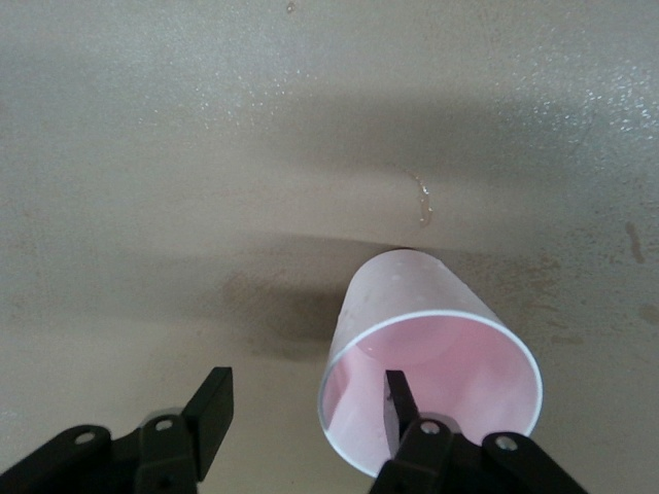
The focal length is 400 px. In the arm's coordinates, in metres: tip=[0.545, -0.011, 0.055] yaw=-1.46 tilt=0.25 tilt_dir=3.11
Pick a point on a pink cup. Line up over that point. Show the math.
Pink cup: pixel (475, 375)
Spot straight below the gripper: (318, 325)
Gap right in the picture ≈ 0.072 m
Gap up in the picture ≈ 0.003 m
Picture right, in the arm's axes = (cos(yaw), sin(yaw)) = (cos(-1.46), sin(-1.46)) = (0.111, -0.994)
Picture up, in the arm's axes = (-sin(yaw), cos(yaw)) = (0.994, 0.111)
Move = gap right × picture right + gap up × picture up = 0.072 × (0.111, -0.994) + 0.003 × (0.994, 0.111) = (0.011, -0.071) m
Target = tip + move = (0.545, -0.011) + (0.011, -0.071) = (0.556, -0.082) m
Distance to move = √(0.011² + (-0.071)²) = 0.072 m
Already lined up (within 0.02 m)? 0.072 ≥ 0.02, so no
